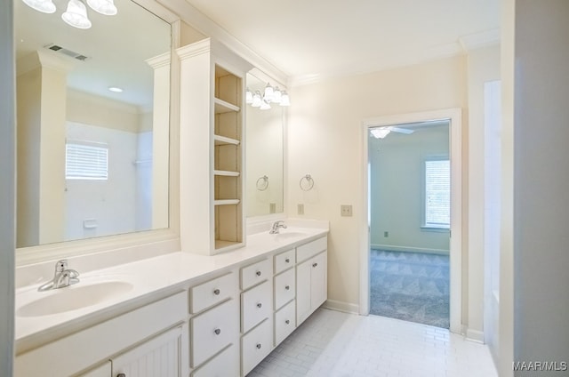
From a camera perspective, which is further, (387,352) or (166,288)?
(387,352)

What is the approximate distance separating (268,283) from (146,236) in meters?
0.89

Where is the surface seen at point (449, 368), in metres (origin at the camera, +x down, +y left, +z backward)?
(1.31, -1.20, -2.04)

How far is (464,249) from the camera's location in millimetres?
2477

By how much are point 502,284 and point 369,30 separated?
2047 millimetres

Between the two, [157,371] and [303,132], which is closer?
[157,371]

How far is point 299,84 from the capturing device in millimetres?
3232

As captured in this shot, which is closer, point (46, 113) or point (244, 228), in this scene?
point (46, 113)

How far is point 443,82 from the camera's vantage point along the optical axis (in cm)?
258

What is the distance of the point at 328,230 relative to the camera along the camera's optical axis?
305 centimetres

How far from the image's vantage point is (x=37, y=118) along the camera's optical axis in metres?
1.33

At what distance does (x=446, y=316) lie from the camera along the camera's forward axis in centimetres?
283

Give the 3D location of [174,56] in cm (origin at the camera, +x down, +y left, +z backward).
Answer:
(-92, 77, -196)

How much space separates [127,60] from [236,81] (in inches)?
29.7

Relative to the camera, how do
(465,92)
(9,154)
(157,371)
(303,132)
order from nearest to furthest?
1. (9,154)
2. (157,371)
3. (465,92)
4. (303,132)

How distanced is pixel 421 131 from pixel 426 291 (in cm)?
320

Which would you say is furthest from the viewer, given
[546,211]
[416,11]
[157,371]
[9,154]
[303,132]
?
[303,132]

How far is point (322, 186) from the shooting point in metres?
3.11

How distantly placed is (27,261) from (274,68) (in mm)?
2560

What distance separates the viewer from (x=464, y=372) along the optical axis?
1.99m

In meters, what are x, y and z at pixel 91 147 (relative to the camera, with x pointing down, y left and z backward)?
(-0.23, 1.08, -1.57)

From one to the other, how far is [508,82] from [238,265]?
5.21 feet

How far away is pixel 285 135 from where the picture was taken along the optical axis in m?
3.28
